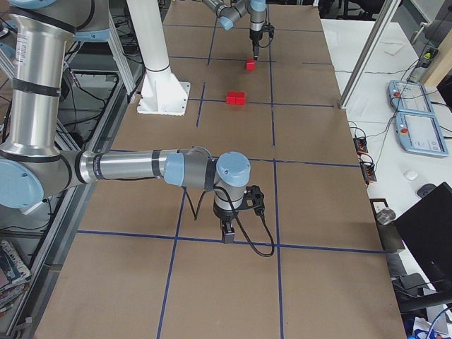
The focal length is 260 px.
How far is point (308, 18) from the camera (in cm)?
203.9
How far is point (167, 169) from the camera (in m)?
0.585
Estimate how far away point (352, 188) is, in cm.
115.4
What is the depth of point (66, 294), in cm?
91.0
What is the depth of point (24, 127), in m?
0.567
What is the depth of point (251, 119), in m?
1.397
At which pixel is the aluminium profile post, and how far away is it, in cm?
(390, 10), 101.6 cm
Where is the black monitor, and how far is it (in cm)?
(426, 227), 85.5 cm
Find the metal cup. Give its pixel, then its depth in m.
(385, 216), 1.086 m
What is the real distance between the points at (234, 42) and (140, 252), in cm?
152.2
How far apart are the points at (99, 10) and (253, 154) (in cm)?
83.1
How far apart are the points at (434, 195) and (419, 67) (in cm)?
129.9
